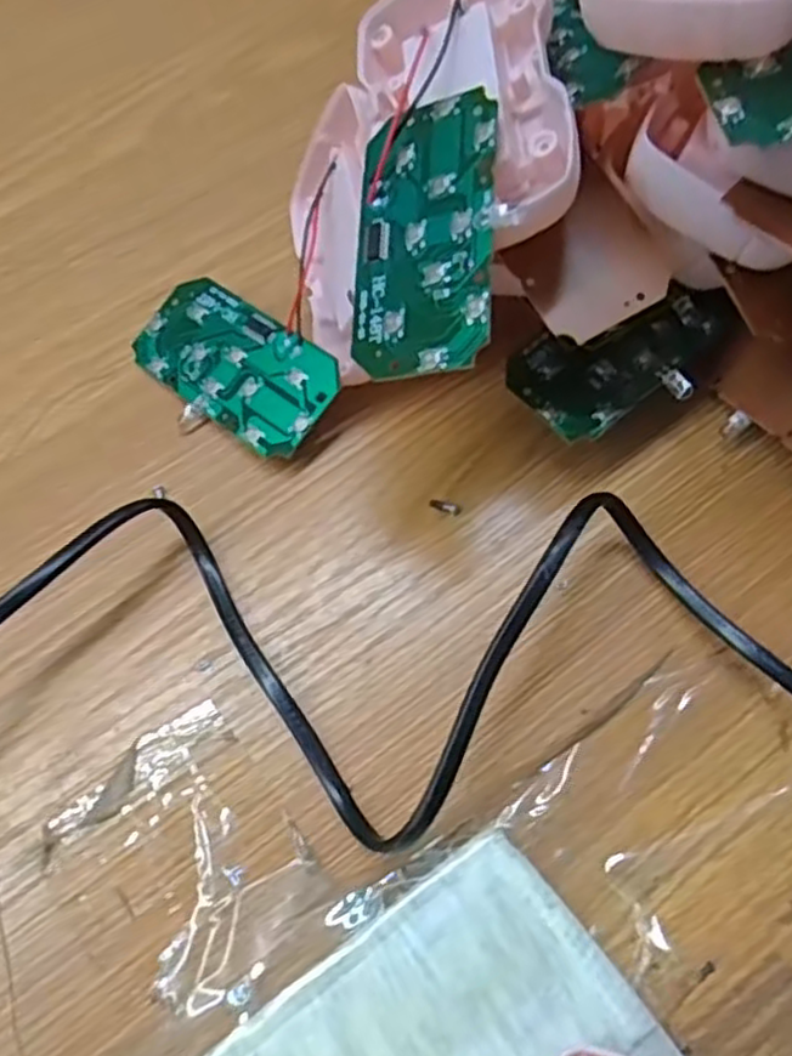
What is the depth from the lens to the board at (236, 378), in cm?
26.9
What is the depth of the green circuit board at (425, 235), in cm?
21.1
